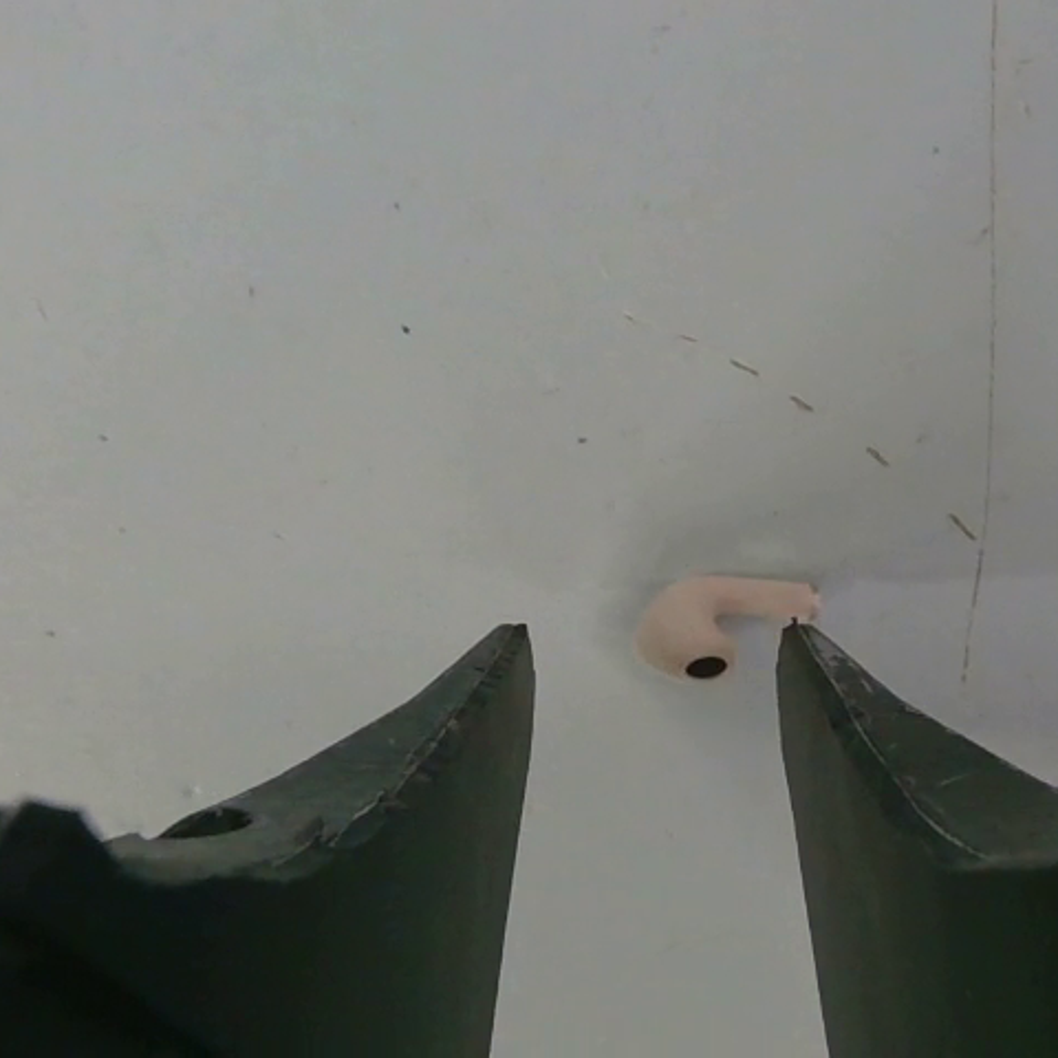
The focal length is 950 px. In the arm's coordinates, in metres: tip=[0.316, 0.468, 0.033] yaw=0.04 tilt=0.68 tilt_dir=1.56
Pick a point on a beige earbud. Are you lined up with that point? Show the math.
Beige earbud: pixel (686, 644)
Where the gripper would land if it went straight down: (652, 615)
Error right in the picture ≈ 0.006 m
Error up in the picture ≈ -0.005 m
Picture right, in the arm's axes = (cos(yaw), sin(yaw)) = (cos(0.04), sin(0.04)) = (0.999, 0.040)
Picture up, in the arm's axes = (-sin(yaw), cos(yaw)) = (-0.040, 0.999)
Move = error right × picture right + error up × picture up = 0.006 × (0.999, 0.040) + (-0.005) × (-0.040, 0.999) = (0.006, -0.005) m
Goal = tip + move = (0.316, 0.468) + (0.006, -0.005) = (0.322, 0.463) m
Length of the move = √(0.006² + (-0.005)²) = 0.008 m
Lined up (within 0.02 m)? 0.008 < 0.02, so yes
